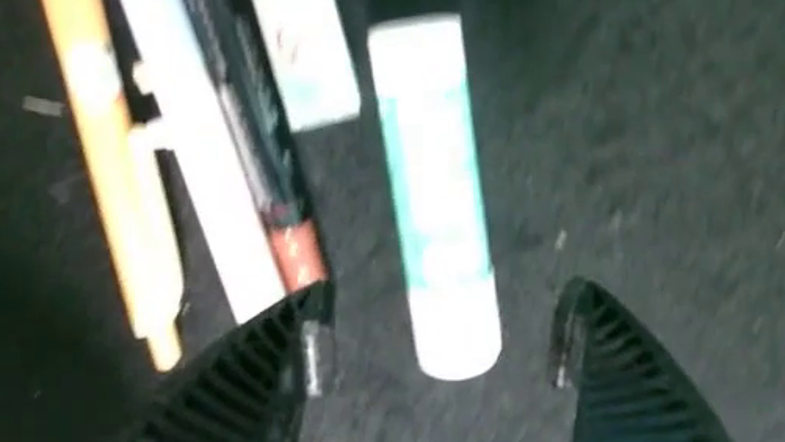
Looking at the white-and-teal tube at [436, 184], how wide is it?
0.021 metres
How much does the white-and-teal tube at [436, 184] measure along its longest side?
0.093 metres
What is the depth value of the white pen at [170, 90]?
0.160 metres
